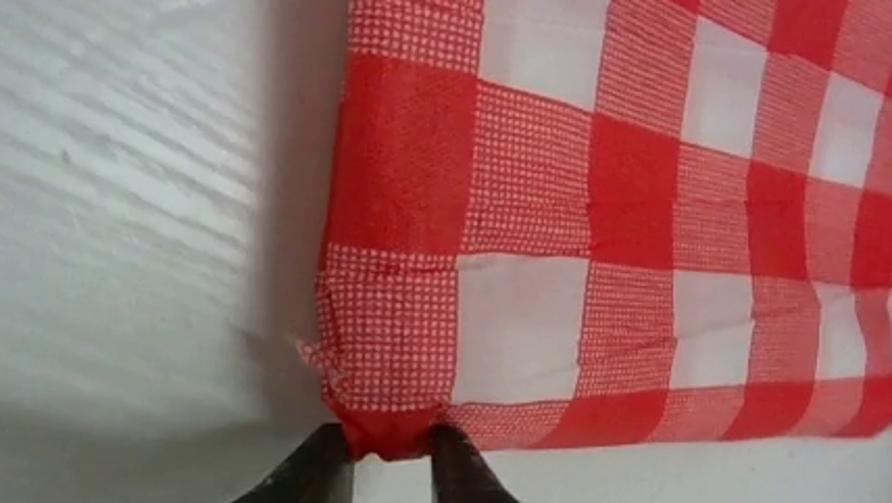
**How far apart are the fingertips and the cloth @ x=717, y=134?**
113 millimetres

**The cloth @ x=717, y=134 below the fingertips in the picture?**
no

